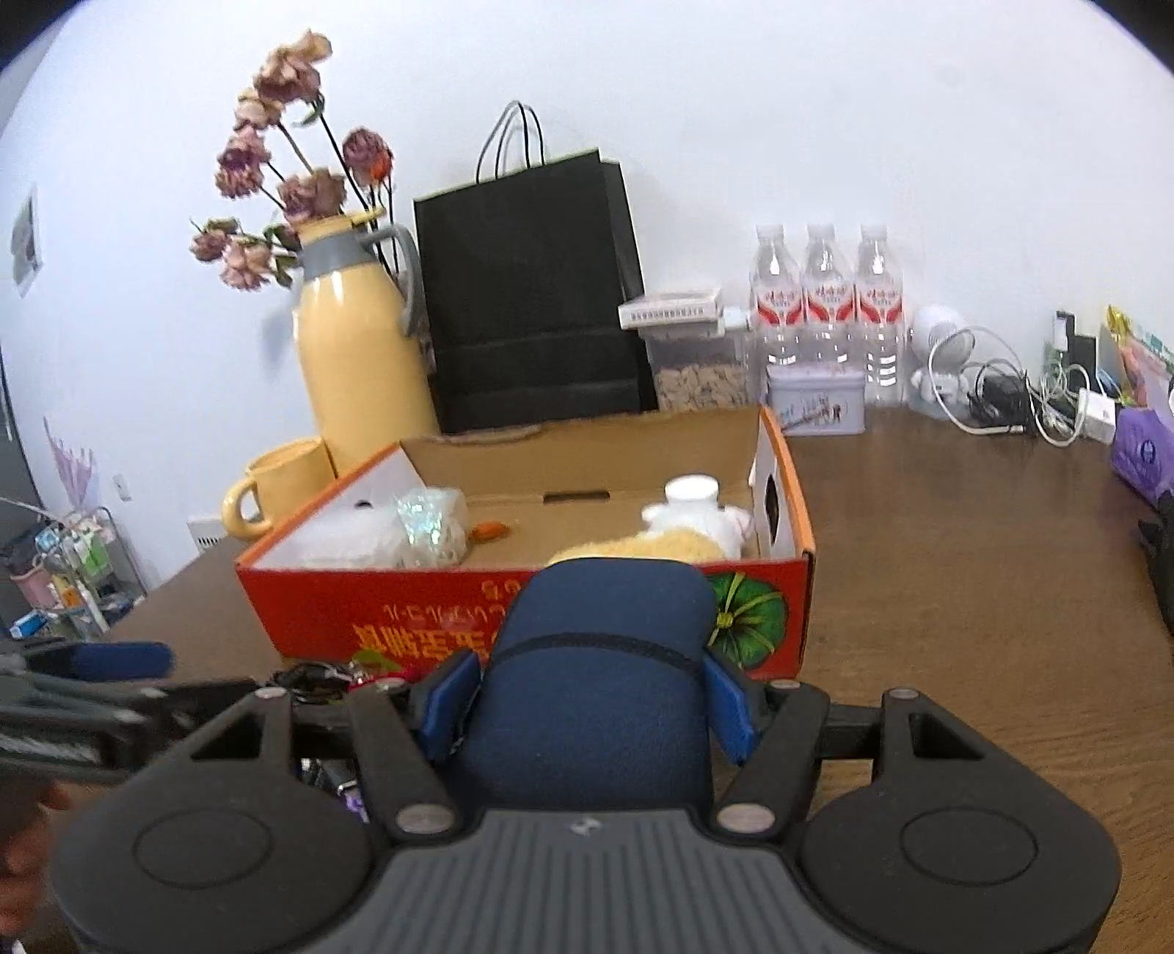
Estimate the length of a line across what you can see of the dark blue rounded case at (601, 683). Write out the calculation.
True span ≈ 4.9 cm
Opposite edges: (482, 681), (705, 685)
Span in the image = √((705 - 482)² + (685 - 681)²) = 223 px
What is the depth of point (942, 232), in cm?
48.6
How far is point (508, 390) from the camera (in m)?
0.633
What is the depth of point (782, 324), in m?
0.562
